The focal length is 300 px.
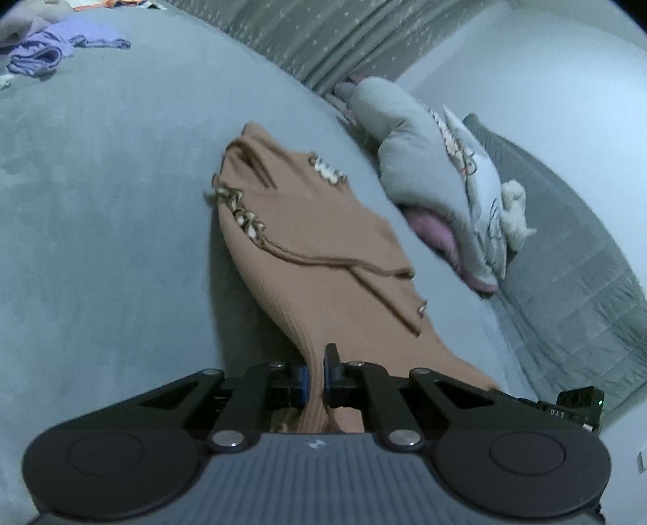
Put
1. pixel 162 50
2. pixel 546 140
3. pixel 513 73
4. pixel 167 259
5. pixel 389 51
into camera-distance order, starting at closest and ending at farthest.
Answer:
pixel 167 259 < pixel 162 50 < pixel 546 140 < pixel 513 73 < pixel 389 51

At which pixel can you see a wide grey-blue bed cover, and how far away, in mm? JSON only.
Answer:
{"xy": [101, 242], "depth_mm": 158}

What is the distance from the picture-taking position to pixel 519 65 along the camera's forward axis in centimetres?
138.9

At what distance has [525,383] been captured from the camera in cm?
77.4

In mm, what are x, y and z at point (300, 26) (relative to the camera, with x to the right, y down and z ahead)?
(-117, -1915, 1688)

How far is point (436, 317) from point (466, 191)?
0.568m

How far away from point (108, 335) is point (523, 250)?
1.321 m

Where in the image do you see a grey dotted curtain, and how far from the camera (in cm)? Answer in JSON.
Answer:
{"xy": [323, 44], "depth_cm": 183.3}

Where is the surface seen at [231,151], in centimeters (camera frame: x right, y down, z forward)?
(-9.8, -14.6, 31.5)

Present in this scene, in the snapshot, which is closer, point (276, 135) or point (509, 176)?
point (276, 135)

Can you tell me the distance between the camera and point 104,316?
137 millimetres

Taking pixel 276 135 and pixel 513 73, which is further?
pixel 513 73

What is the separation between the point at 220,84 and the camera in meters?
0.495

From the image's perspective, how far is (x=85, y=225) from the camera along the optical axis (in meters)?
0.153

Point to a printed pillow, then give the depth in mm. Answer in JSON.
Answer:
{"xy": [487, 195], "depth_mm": 834}

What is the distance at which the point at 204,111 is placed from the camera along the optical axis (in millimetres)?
370

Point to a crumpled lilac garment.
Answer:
(44, 53)

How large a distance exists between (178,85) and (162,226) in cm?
33.0

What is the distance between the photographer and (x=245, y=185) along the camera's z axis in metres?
0.295

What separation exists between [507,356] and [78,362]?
1007mm

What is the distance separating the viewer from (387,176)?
0.869 m

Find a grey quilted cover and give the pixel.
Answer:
(586, 263)
